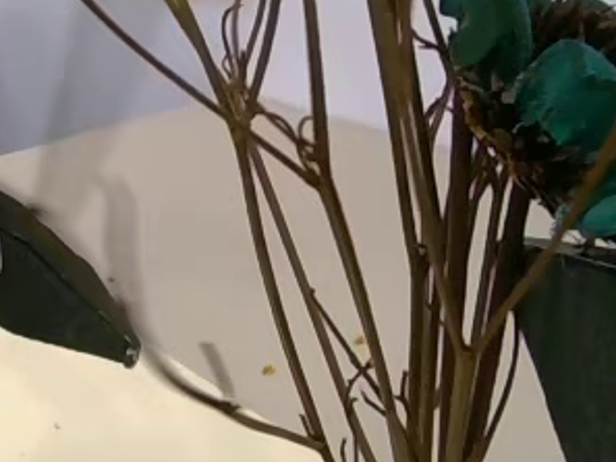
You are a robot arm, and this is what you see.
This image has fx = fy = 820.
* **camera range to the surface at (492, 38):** 96 millimetres.
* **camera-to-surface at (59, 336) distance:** 147 millimetres.
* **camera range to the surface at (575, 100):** 88 millimetres.
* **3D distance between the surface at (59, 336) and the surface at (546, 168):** 94 millimetres.
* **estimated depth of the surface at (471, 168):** 118 millimetres.
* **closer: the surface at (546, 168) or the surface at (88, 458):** The surface at (546, 168).
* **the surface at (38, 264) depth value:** 145 millimetres.
